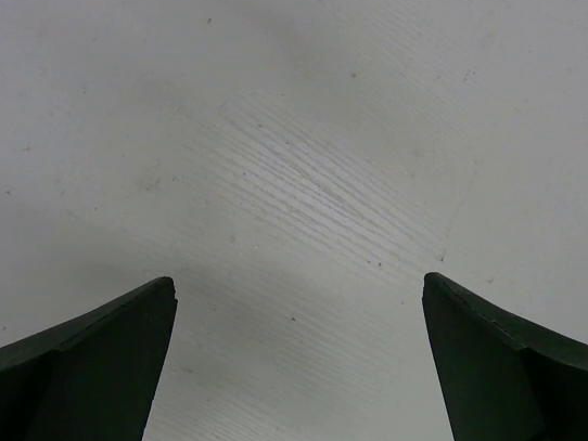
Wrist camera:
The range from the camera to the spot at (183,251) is 23.5 centimetres.
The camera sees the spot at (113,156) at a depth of 23.0 centimetres.
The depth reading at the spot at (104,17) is 23.2 centimetres.
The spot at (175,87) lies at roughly 23.7 centimetres from the camera.
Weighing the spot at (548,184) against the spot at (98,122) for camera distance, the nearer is the spot at (98,122).
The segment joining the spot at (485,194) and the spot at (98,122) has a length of 23.1 centimetres.
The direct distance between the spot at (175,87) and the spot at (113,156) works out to 5.0 centimetres.
